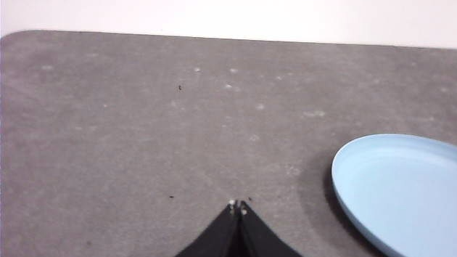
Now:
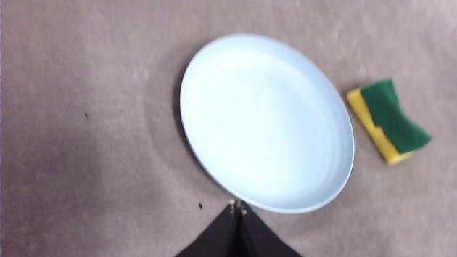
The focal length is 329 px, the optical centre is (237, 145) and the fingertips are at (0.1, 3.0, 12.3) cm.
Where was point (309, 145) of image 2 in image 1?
out of view
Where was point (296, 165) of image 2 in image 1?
out of view
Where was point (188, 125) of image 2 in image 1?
[345, 208]
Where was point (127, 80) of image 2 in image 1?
[281, 175]
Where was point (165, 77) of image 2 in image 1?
[314, 173]
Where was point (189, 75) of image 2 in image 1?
[337, 167]
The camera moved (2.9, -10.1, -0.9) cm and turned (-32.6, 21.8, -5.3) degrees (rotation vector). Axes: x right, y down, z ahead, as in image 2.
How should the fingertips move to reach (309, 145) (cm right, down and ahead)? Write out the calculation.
Same point in image 1: out of view, so can't triangulate
Depth by eye: about 37.1 cm
Right of the camera = (x - centre x) * depth / focal length = (309 - 237) * 37.1 / 329 = 8.1 cm
Down from the camera = (y - centre y) * depth / focal length = (145 - 145) * 37.1 / 329 = 0.0 cm
Offset = (right, down, depth) - fingertips = (8.1, 0.0, 37.1) - (0.1, 3.0, 12.3) = (8.0, -3.0, 24.8) cm
Between the fingers? no
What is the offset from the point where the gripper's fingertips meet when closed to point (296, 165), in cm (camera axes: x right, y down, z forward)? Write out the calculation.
Same point in image 1: out of view, so can't triangulate
Depth by eye: about 35.3 cm
Right of the camera = (x - centre x) * depth / focal length = (296 - 237) * 35.3 / 329 = 6.3 cm
Down from the camera = (y - centre y) * depth / focal length = (165 - 145) * 35.3 / 329 = 2.1 cm
Offset = (right, down, depth) - fingertips = (6.3, 2.1, 35.3) - (0.1, 3.0, 12.3) = (6.2, -0.9, 23.0) cm
Between the fingers? no
